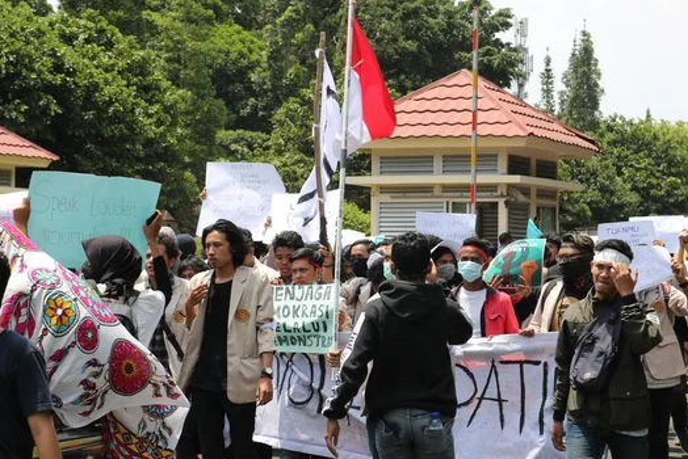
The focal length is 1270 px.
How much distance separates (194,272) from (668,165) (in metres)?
51.2

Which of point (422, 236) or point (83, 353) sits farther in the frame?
point (422, 236)

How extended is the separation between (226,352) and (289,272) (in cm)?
231

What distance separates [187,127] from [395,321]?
1619 inches

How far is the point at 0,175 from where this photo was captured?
78.4 feet

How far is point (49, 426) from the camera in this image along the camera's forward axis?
4.21 metres

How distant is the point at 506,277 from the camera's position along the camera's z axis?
9.91 metres

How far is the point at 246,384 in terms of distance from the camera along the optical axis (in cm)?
760

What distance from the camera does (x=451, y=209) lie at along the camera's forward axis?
77.9 ft

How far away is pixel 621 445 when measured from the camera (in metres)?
6.77

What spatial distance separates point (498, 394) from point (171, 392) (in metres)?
3.66

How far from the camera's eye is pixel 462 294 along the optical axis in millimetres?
8685

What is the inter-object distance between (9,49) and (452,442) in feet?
86.5

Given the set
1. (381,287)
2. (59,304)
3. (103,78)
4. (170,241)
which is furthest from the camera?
(103,78)

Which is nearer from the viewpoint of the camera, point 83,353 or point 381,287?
point 83,353

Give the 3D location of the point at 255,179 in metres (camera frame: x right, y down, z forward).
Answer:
(-0.87, -0.50, 12.53)

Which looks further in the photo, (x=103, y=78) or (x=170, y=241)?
(x=103, y=78)

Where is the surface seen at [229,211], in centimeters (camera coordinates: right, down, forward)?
(-113, -17, 1254)

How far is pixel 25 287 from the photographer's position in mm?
5247

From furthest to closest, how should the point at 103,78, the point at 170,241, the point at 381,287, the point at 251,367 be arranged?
the point at 103,78
the point at 170,241
the point at 251,367
the point at 381,287

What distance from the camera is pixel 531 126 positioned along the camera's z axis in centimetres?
2415

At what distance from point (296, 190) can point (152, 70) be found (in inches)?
294

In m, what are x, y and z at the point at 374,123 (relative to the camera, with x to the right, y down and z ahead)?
(0.26, -0.90, 10.89)
